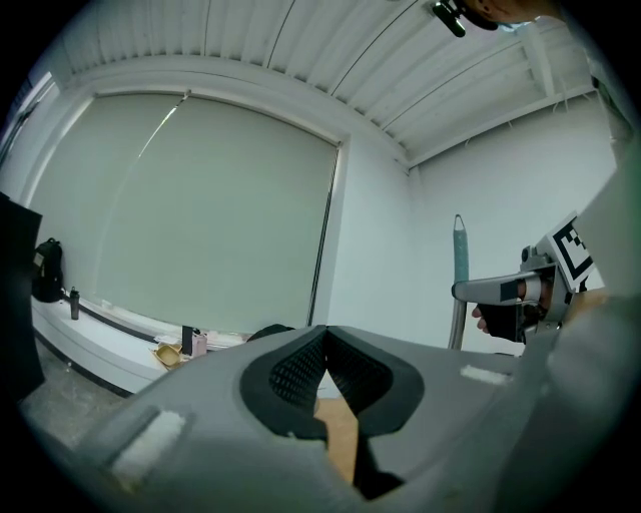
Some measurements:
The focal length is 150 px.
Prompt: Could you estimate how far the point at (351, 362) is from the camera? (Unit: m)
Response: ~0.072 metres.

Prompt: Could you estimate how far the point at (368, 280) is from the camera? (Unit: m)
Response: ~1.191 metres.

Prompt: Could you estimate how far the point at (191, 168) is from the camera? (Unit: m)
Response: ~0.820 metres.

